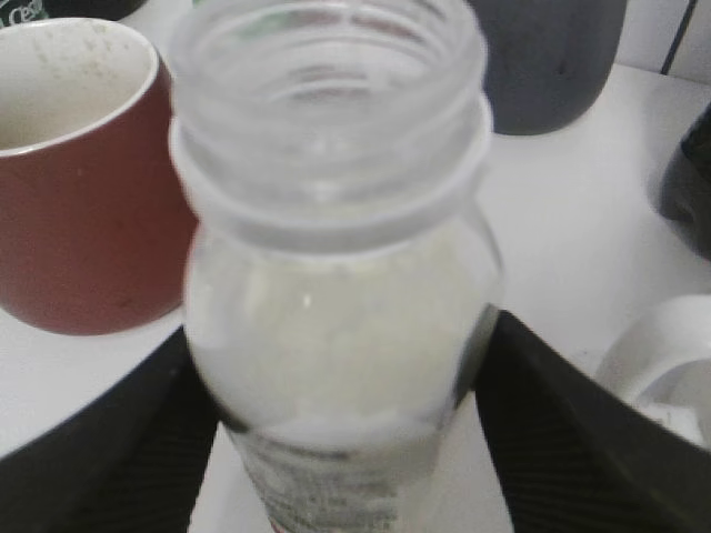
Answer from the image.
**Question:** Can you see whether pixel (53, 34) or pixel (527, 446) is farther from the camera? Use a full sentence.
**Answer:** Of pixel (53, 34) and pixel (527, 446), the one farther from the camera is pixel (53, 34).

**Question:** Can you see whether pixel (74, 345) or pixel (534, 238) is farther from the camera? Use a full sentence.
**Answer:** Of pixel (74, 345) and pixel (534, 238), the one farther from the camera is pixel (534, 238).

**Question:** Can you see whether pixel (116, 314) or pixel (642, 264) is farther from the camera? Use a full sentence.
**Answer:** Of pixel (116, 314) and pixel (642, 264), the one farther from the camera is pixel (642, 264).

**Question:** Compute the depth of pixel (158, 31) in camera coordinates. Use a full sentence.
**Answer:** Pixel (158, 31) sits 35.8 cm from the camera.

